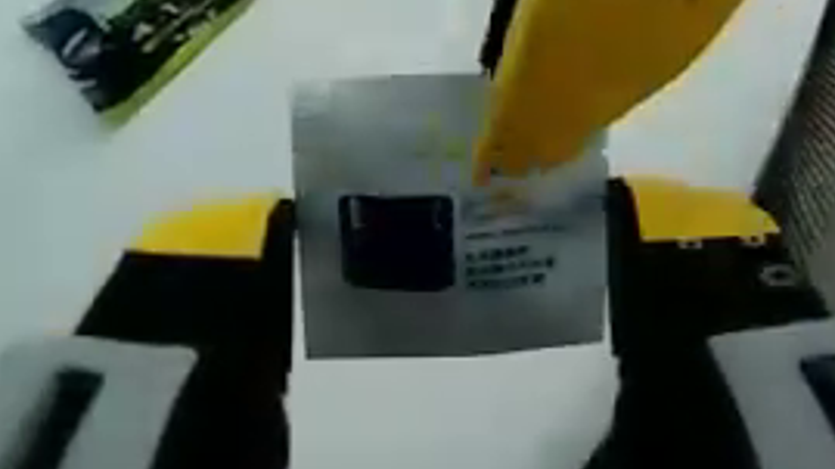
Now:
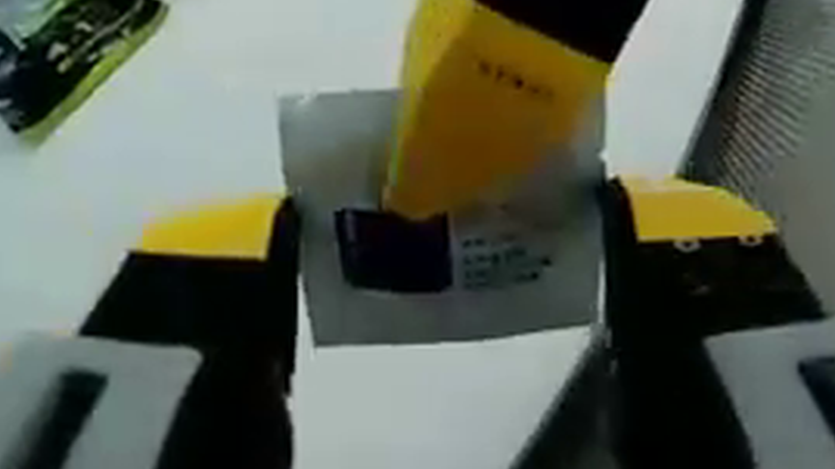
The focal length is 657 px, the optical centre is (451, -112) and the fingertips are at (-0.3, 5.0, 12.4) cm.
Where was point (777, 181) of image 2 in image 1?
out of view
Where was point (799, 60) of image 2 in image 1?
out of view
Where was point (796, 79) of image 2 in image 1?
out of view
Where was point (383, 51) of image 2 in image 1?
[471, 31]
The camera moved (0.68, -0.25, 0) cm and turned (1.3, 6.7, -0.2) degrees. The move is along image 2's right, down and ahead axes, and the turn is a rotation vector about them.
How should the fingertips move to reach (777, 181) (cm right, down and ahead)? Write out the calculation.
Same point in image 1: out of view, so can't triangulate
Depth by eye ≈ 19.2 cm
Right of the camera ≈ 11.4 cm
Down from the camera ≈ 10.2 cm
From the fingertips = (right, down, depth) − fingertips = (11.4, 10.2, 19.2) − (-0.3, 5.0, 12.4) = (11.7, 5.2, 6.8) cm
Would the fingertips close on that exact spot? no
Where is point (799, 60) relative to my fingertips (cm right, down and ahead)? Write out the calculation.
Same point in image 1: out of view, so can't triangulate
Depth by eye ≈ 23.0 cm
Right of the camera ≈ 14.0 cm
Down from the camera ≈ 6.9 cm
From the fingertips = (right, down, depth) − fingertips = (14.0, 6.9, 23.0) − (-0.3, 5.0, 12.4) = (14.3, 1.9, 10.6) cm
Would the fingertips close on that exact spot? no
